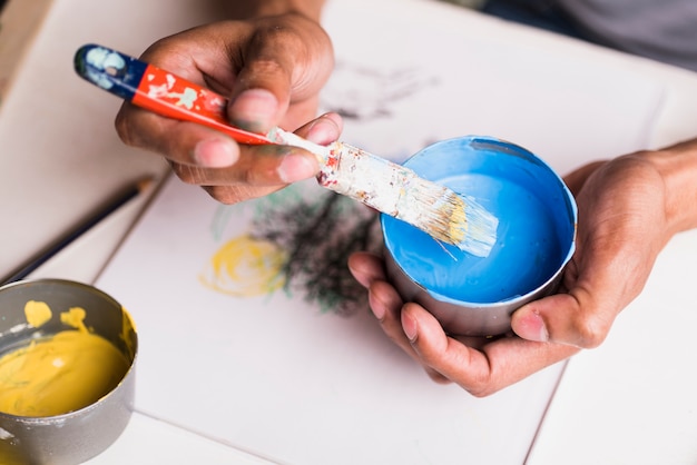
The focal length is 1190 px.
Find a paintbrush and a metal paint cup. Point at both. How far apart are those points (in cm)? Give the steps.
Paintbrush: at (332, 158), depth ≈ 46.5 cm
Metal paint cup: at (514, 248), depth ≈ 51.0 cm
Offset across the image ≈ 8.6 cm
Depth offset = 51.0 − 46.5 = 4.5 cm
Distance = √(offset across the image² + depth offset²) = √(8.6² + 4.5²) = 9.7 cm
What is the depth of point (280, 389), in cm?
52.5
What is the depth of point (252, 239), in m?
0.573
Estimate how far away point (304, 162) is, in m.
0.450
